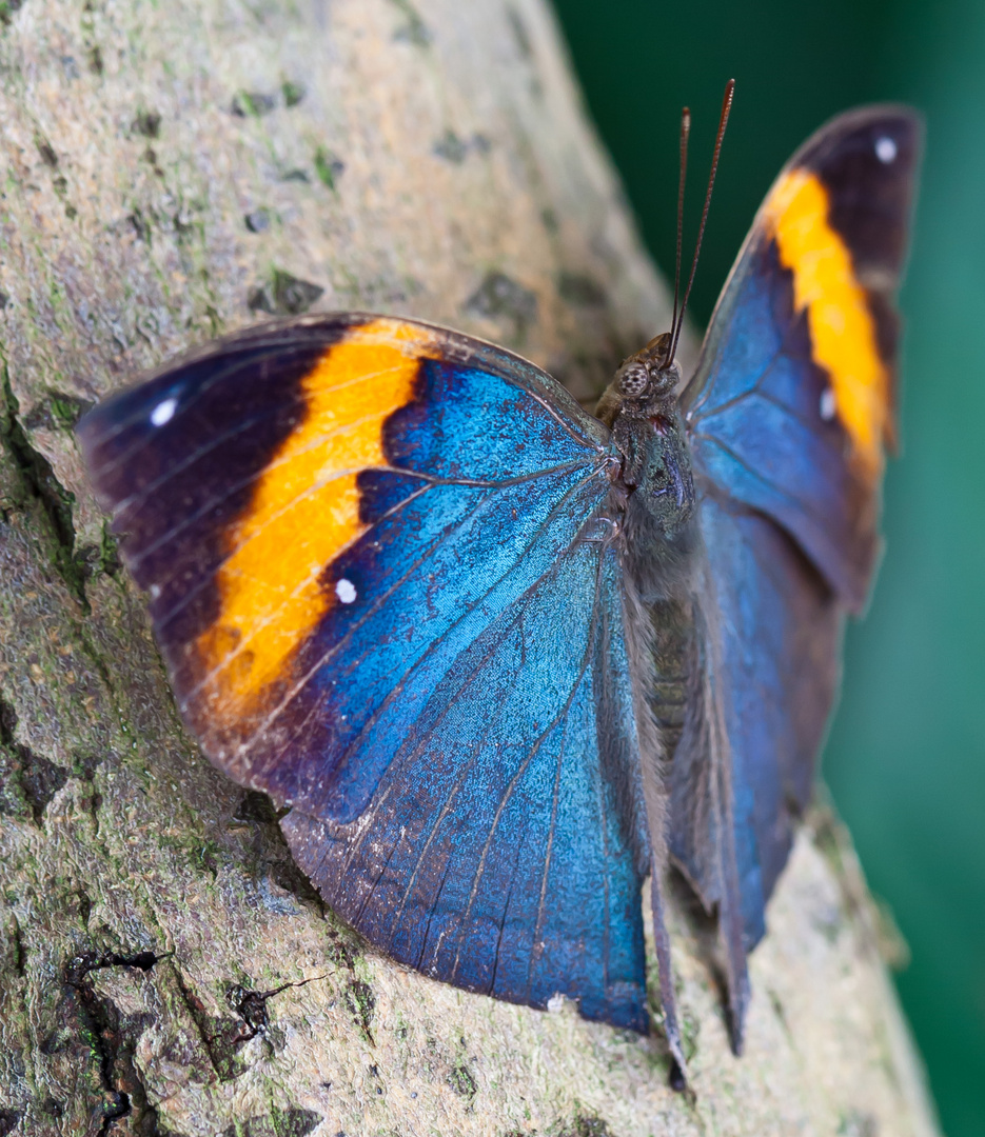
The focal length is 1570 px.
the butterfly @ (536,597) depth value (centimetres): 11
